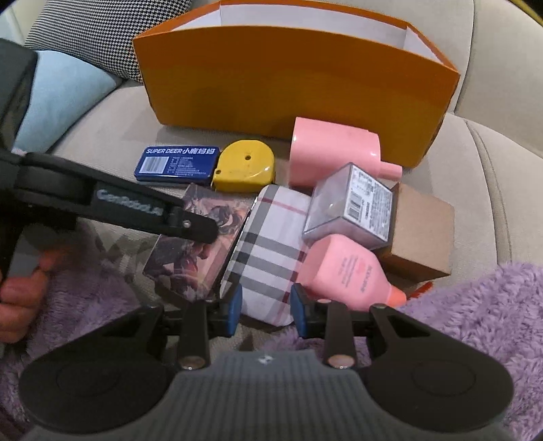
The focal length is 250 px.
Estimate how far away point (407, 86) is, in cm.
15.0
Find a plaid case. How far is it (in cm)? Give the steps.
Location: (268, 251)
Edges: (236, 246), (301, 261)
Span in pixels = √((301 - 236)² + (261 - 246)²) = 67 px
Actual span ≈ 4.6 cm
Depth = focal length × actual span / span in pixels = 250 × 4.6 / 67 = 17.2 cm
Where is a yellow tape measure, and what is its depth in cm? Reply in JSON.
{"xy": [246, 166], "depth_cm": 21.2}
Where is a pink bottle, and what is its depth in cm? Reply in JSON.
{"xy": [339, 271], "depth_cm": 13.9}
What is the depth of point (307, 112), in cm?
20.8
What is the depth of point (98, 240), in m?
0.206
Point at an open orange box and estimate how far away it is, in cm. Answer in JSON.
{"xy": [292, 92], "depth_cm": 19.5}
